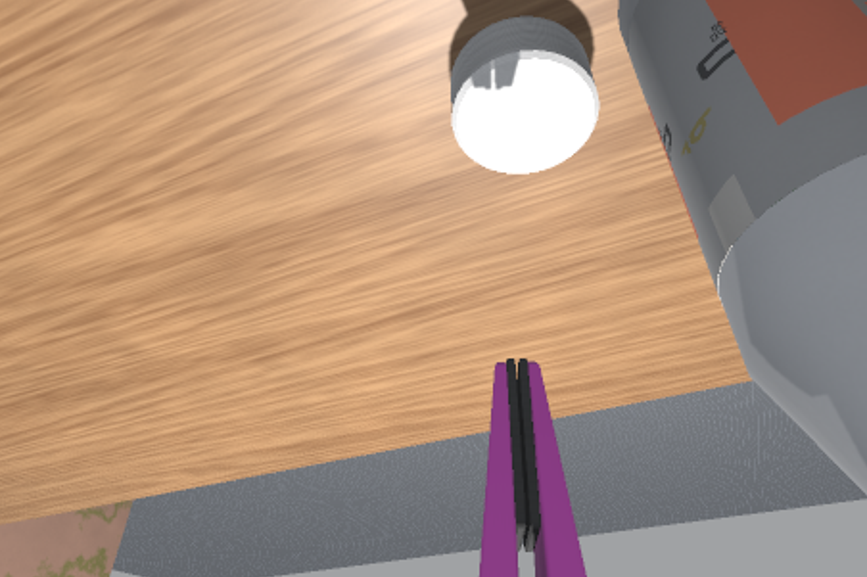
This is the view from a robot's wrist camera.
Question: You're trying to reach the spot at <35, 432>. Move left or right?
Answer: Relative to the gripper, the spot at <35, 432> is on the left.

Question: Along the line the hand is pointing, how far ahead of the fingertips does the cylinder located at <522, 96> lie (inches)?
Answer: The fingertips would draw level with the cylinder located at <522, 96> after a forward move of 2.9 in.

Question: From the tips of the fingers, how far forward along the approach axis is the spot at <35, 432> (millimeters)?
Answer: The along-axis distance from the fingertips to the spot at <35, 432> works out to 95 mm.

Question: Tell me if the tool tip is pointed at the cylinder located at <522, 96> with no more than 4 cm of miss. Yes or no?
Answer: yes

